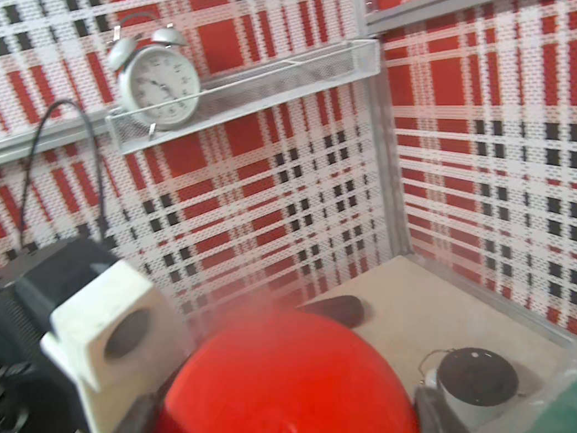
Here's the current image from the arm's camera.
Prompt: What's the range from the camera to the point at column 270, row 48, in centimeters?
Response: 67.7 centimeters

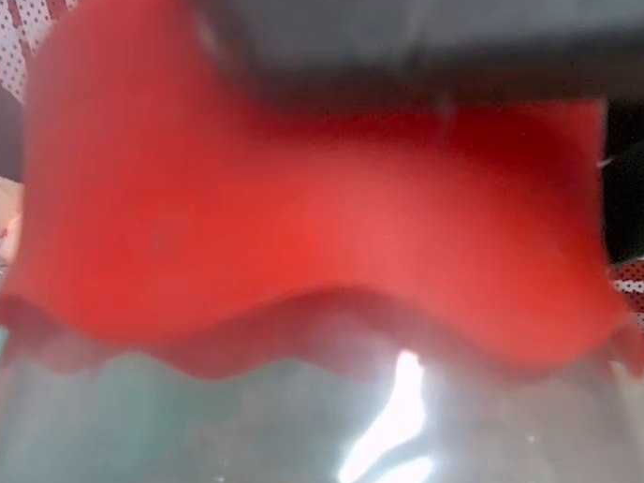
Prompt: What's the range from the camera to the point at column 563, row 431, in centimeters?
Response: 6.1 centimeters

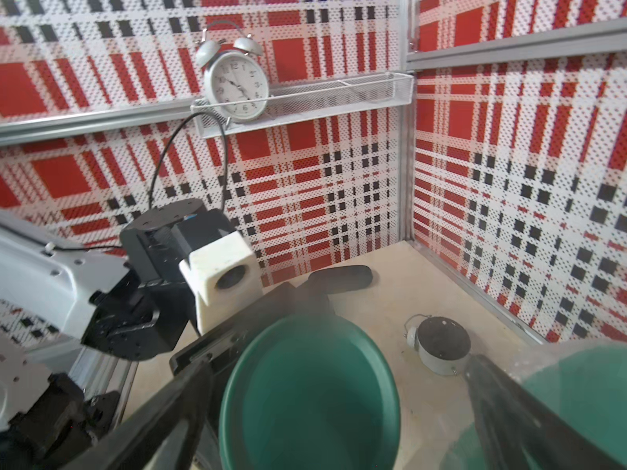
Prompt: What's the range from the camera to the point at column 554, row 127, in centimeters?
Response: 37.5 centimeters

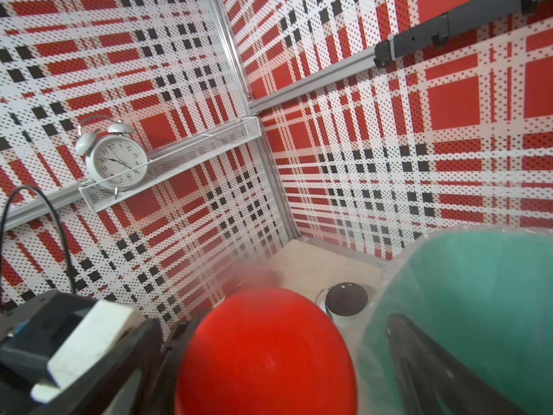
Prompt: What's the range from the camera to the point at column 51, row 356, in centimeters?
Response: 9.6 centimeters

